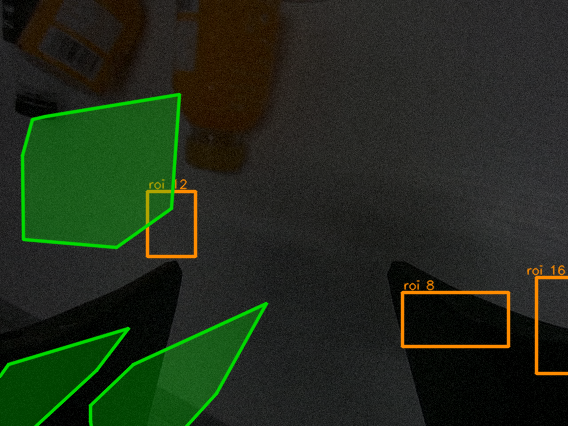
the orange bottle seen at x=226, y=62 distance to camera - 7.8 inches.
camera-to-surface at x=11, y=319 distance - 14.5 inches.
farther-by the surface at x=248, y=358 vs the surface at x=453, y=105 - 2.1 inches.
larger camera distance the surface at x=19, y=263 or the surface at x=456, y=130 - The surface at x=19, y=263.
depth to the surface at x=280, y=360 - 9.7 inches.
